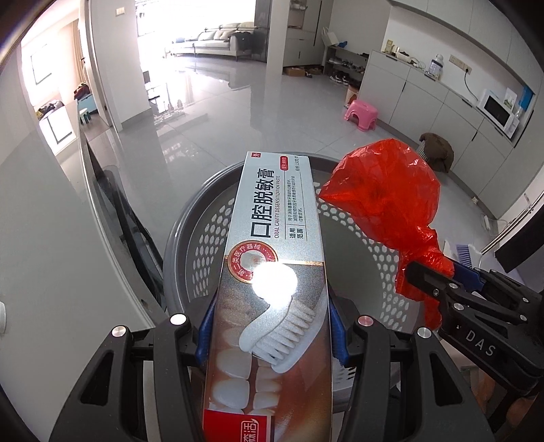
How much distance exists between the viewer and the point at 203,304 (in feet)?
0.285

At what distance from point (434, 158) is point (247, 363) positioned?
2.034m

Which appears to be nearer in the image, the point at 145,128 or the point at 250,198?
the point at 250,198

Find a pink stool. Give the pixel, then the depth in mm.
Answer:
(362, 114), 1681 mm

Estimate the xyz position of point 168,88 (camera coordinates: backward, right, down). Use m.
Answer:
(-2.271, -1.530, -2.031)

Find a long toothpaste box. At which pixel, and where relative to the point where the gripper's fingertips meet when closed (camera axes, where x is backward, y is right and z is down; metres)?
(275, 245), offset (0.022, 0.002, -0.026)

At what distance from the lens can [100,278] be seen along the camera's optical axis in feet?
0.383

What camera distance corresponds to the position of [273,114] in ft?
5.848

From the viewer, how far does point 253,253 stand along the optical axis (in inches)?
4.10

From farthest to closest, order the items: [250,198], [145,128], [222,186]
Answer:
[145,128], [222,186], [250,198]

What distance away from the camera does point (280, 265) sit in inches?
3.99

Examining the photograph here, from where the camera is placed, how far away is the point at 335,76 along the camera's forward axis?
2.745 m

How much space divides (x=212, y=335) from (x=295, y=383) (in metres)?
0.041

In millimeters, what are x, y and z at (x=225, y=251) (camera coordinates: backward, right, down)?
(-104, -24, 12)

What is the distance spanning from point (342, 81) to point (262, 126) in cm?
222.3

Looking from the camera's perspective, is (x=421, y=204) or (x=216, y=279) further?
(x=216, y=279)

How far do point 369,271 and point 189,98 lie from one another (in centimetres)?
262.1

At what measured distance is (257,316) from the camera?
85 mm

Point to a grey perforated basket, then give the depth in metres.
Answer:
(190, 218), 0.178 metres

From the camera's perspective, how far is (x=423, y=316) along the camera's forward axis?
14.4cm

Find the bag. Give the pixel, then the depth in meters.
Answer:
[384, 190], 0.138 meters
